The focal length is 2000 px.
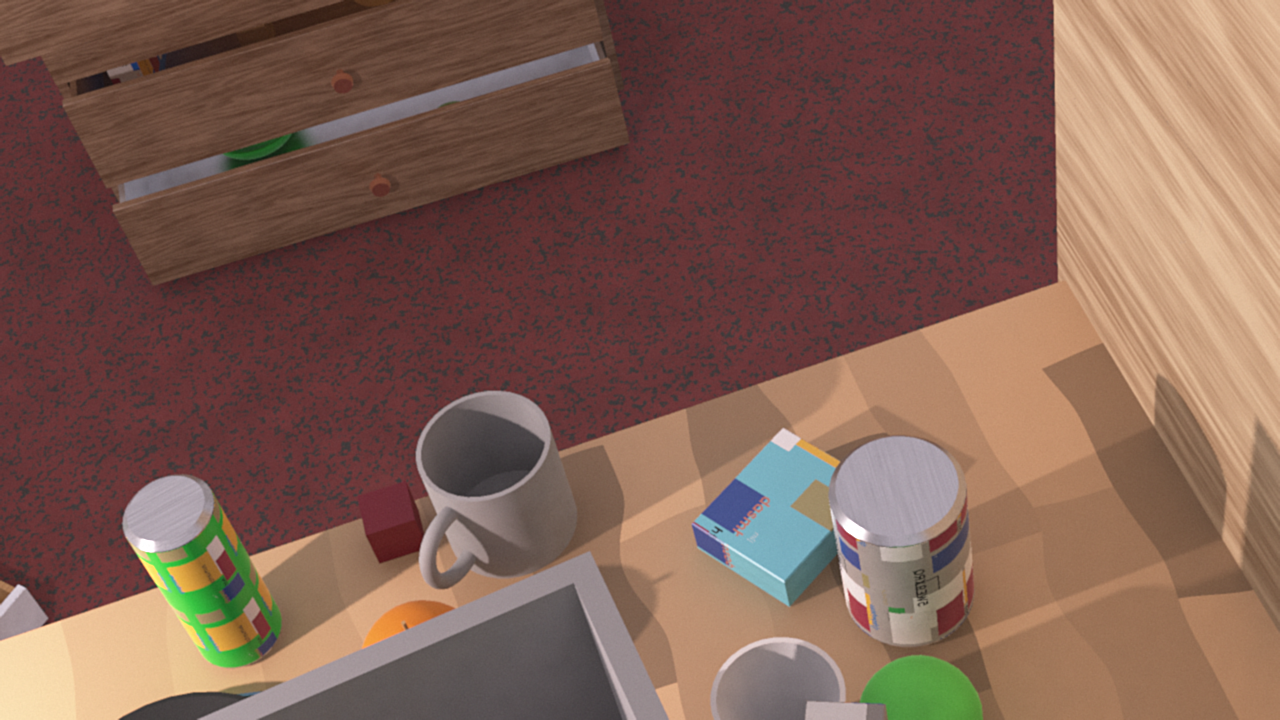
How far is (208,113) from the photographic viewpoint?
8.270ft

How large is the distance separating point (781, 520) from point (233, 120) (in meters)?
1.543

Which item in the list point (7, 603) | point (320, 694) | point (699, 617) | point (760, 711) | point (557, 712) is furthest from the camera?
point (7, 603)

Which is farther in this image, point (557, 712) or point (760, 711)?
point (760, 711)

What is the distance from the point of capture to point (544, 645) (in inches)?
37.83

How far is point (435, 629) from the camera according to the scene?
3.055ft

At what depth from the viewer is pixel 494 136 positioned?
2.628 metres

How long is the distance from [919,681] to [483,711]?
0.233 metres

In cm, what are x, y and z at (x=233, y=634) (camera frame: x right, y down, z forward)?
(-23.9, 16.2, 117.6)

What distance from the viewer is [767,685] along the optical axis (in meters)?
1.081

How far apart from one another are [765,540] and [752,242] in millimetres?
1419

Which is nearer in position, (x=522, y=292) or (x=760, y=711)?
(x=760, y=711)

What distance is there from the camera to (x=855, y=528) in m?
1.063

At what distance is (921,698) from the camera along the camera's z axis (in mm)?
1040

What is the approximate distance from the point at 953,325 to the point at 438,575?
36.9 cm

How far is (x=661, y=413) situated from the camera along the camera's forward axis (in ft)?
7.900

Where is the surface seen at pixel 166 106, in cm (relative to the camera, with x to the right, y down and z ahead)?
(-59.2, -31.7, 249.7)
